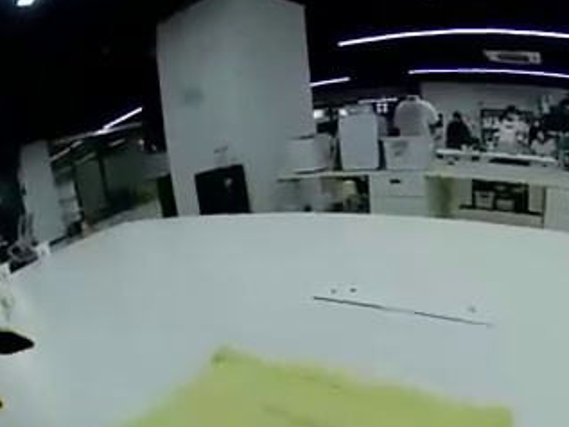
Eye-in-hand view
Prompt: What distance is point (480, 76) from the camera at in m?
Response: Around 5.54 metres

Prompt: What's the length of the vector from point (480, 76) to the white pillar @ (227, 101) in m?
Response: Around 4.66 metres

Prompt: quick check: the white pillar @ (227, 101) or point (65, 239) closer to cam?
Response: The white pillar @ (227, 101)

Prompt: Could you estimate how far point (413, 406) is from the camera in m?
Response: Around 0.32 metres

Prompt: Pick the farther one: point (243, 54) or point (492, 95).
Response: Point (492, 95)

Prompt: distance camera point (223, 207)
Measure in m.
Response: Around 2.98 metres

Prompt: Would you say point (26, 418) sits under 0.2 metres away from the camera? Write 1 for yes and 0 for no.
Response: 0

